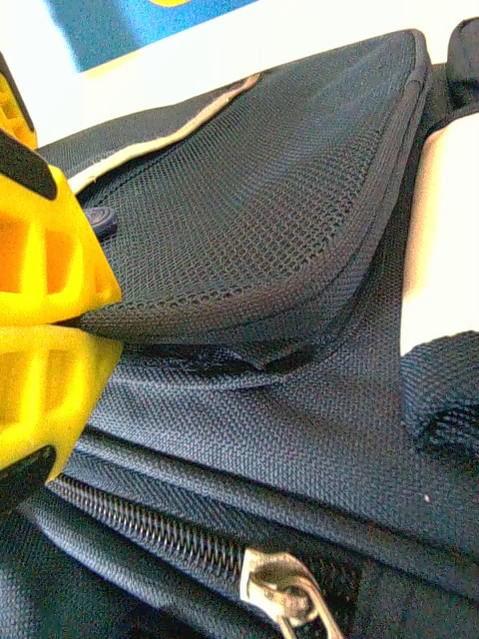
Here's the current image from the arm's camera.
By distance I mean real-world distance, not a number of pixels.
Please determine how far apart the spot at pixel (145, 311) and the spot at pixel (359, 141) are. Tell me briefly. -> 98 millimeters or so.
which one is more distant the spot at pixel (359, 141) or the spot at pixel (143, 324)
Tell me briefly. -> That would be the spot at pixel (359, 141).
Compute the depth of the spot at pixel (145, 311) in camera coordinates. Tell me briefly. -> Looks like 80 millimeters.
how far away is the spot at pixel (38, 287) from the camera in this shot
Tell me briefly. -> About 59 millimeters.
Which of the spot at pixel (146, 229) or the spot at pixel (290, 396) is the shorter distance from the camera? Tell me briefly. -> the spot at pixel (290, 396)
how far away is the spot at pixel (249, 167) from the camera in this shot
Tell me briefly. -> Somewhere near 146 millimeters.
